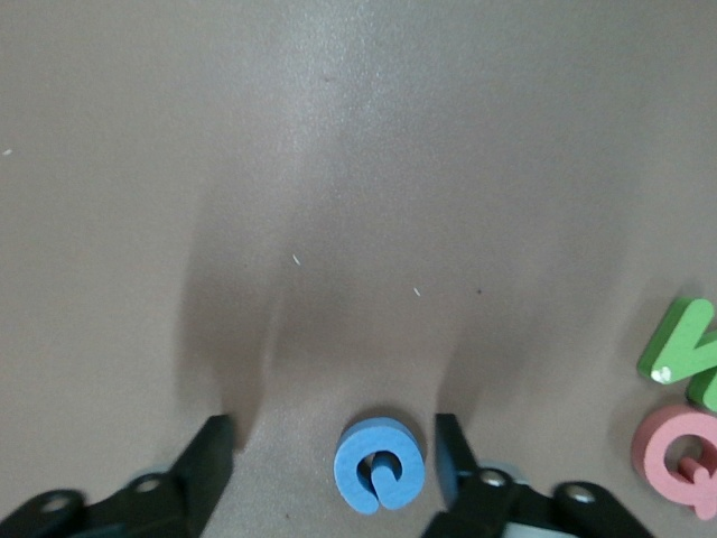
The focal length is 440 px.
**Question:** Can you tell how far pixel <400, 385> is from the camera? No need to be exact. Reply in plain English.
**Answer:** Roughly 15 cm from the viewpoint.

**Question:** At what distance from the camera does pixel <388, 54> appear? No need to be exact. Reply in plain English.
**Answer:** I'd say 15 cm.

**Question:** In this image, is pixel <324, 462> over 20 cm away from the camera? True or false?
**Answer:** False

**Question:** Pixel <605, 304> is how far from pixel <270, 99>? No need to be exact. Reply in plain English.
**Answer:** It's about 14 cm.

